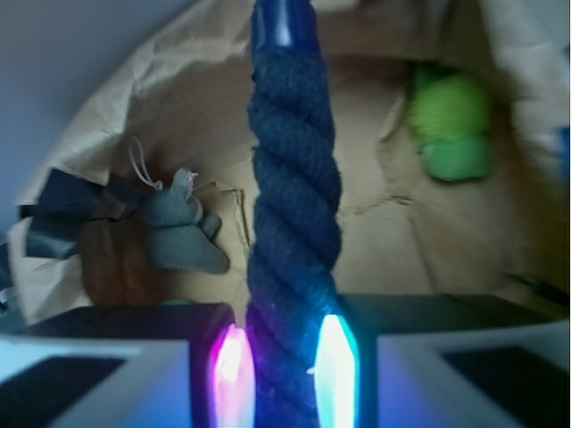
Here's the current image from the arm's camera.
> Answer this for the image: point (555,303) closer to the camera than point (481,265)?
Yes.
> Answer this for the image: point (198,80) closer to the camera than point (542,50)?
No.
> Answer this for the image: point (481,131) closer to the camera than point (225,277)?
Yes.
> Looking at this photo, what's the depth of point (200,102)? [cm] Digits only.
18.3
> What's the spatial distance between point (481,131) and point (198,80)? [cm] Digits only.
16.4
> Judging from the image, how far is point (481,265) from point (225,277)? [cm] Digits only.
17.5
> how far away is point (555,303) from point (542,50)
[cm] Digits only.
12.7
